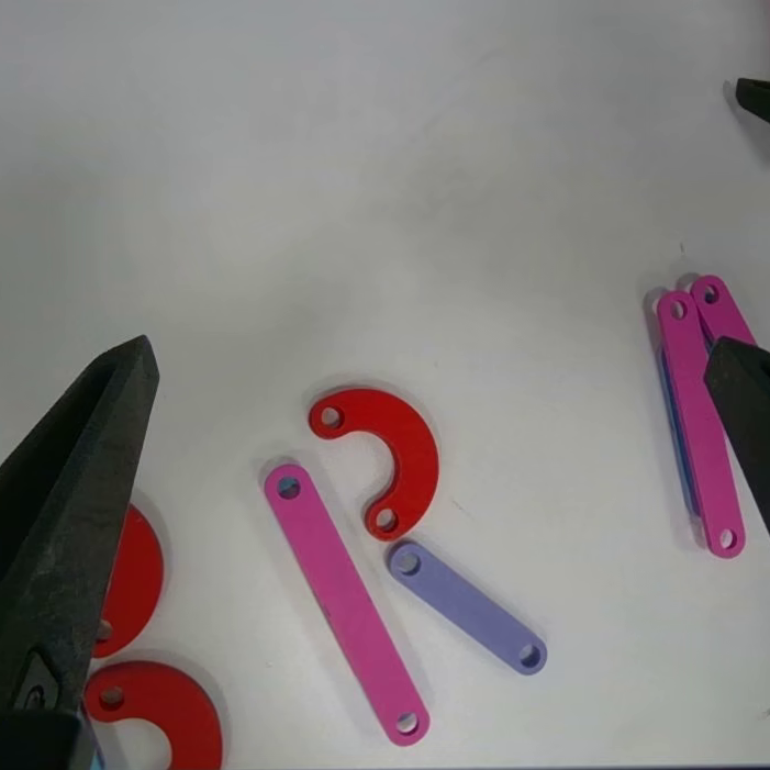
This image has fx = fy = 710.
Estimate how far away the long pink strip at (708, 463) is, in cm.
33.8
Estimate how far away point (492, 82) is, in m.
0.34
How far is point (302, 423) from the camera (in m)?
0.31
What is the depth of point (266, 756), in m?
0.30
